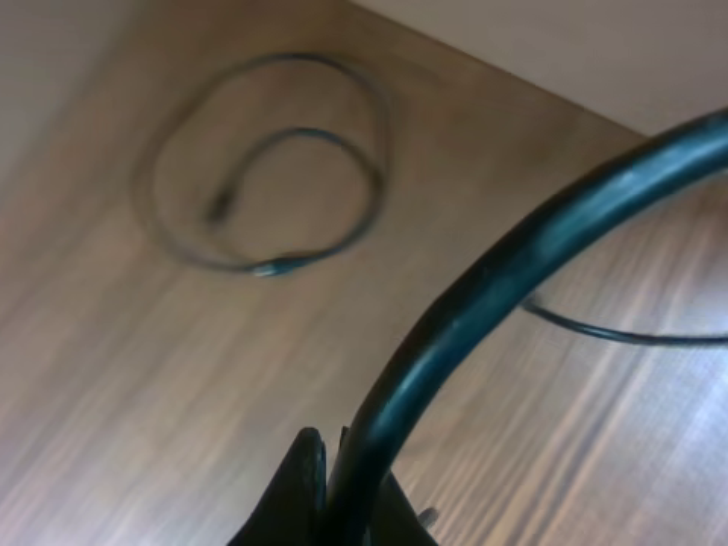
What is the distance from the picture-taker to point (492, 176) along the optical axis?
0.485 metres

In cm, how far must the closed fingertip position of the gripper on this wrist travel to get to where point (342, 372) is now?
36.3

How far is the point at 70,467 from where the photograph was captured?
45.6 cm

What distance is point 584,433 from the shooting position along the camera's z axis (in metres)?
0.421

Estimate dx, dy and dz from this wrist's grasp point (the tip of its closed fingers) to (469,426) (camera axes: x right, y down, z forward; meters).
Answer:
(0.096, 0.099, 0.336)

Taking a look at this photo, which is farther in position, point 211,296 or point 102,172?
point 102,172

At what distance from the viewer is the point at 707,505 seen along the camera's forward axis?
399 millimetres

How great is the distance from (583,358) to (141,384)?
41.0 cm

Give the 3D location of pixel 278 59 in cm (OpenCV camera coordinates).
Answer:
(-9.7, -23.9, 54.5)

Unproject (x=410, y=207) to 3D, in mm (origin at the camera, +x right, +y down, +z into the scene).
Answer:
(44, -65, 485)

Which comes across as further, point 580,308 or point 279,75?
point 279,75

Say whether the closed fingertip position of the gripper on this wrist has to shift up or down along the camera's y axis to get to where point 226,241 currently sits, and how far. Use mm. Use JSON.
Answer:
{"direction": "up", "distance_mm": 67}

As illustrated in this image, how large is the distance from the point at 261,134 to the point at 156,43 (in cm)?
19.1

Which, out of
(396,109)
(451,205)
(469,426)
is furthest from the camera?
(396,109)

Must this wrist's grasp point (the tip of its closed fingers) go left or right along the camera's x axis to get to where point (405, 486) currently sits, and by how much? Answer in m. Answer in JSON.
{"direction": "right", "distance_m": 0.041}

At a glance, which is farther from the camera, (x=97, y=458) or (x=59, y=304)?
(x=59, y=304)

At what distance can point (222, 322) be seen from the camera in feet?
1.563

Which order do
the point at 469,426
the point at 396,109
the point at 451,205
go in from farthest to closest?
the point at 396,109 → the point at 451,205 → the point at 469,426

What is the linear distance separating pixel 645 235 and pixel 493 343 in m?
0.169

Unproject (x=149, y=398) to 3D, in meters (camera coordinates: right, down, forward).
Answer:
(-0.209, 0.121, 0.465)

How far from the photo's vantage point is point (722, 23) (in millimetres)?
324

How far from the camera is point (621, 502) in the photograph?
0.406 meters

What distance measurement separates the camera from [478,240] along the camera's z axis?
471 millimetres

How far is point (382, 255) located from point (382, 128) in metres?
0.137

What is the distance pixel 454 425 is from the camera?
0.432 m

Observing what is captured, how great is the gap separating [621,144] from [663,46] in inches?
4.83

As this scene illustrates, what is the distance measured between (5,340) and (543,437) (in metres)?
0.541
